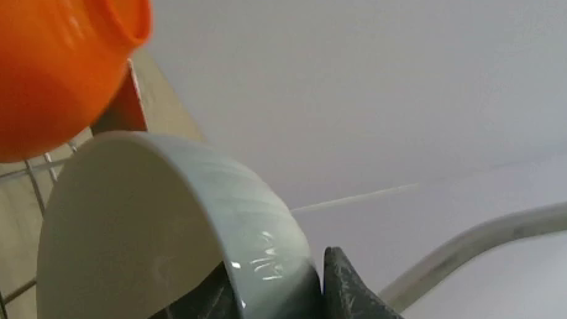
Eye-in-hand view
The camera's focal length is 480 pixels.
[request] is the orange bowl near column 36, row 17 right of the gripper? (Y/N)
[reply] N
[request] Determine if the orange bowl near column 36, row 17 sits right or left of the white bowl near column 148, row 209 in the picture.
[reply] left
